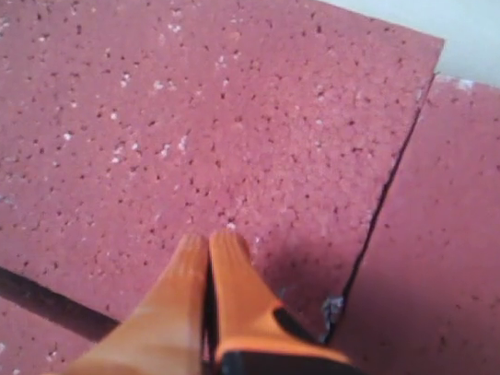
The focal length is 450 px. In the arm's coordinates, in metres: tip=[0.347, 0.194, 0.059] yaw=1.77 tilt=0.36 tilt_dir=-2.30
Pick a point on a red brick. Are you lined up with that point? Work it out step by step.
Red brick: pixel (426, 322)
Going straight down, the gripper lands at: (228, 240)
Offset right in the picture ≈ 0.060 m
Offset up in the picture ≈ -0.019 m
Picture right, in the arm's axes = (cos(yaw), sin(yaw)) = (cos(1.77), sin(1.77)) = (-0.198, 0.980)
Picture up, in the arm's axes = (-sin(yaw), cos(yaw)) = (-0.980, -0.198)
Move = offset right × picture right + offset up × picture up = 0.060 × (-0.198, 0.980) + (-0.019) × (-0.980, -0.198) = (0.007, 0.063) m
New position = tip + move = (0.347, 0.194) + (0.007, 0.063) = (0.354, 0.257) m
Length of the move = √(0.007² + 0.063²) = 0.063 m
Lined up (within 0.02 m)? 0.063 ≥ 0.02, so no
